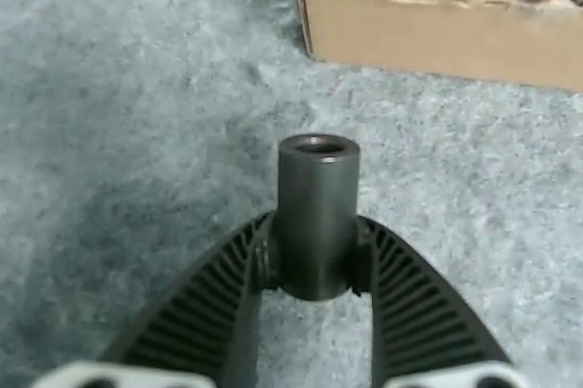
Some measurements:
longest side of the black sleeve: 4 cm
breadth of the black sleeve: 2 cm
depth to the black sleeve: 10 cm
